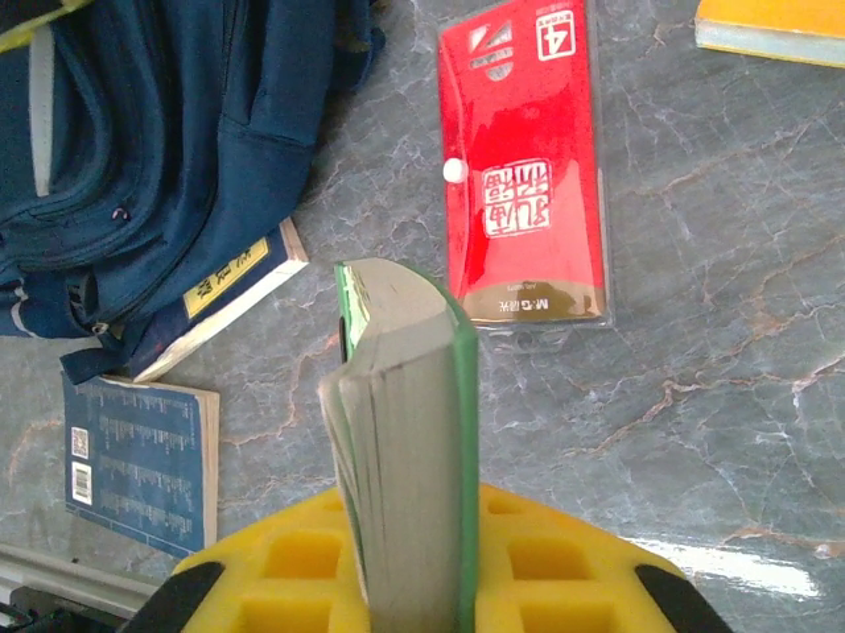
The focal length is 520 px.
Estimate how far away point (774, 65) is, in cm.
21.2
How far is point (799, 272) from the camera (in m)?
0.21
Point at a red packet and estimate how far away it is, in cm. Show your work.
Pixel: (520, 168)
Edges: (443, 167), (596, 160)
Size in pixels = √((596 − 443)² + (167 − 160)²) = 153 px
Physical size ≈ 7.7 cm
Distance from the camera = focal length × physical size / size in pixels = 520 × 7.7 / 153 = 26.2 cm
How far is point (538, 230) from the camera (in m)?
0.25
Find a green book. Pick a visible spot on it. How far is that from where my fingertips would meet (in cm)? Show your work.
Where the fingertips would meet: pixel (429, 506), depth ≈ 9.3 cm
Green book: pixel (400, 401), depth ≈ 5.5 cm
Forward = object depth − fingertip depth = 5.5 − 9.3 = -3.8 cm
Right of the fingertips ≈ -0.3 cm
Down from the fingertips ≈ -2.6 cm
Straight-line distance = √(forward² + right² + down²) = √((-3.8)² + (-0.3)² + (-2.6)²) = 4.6 cm
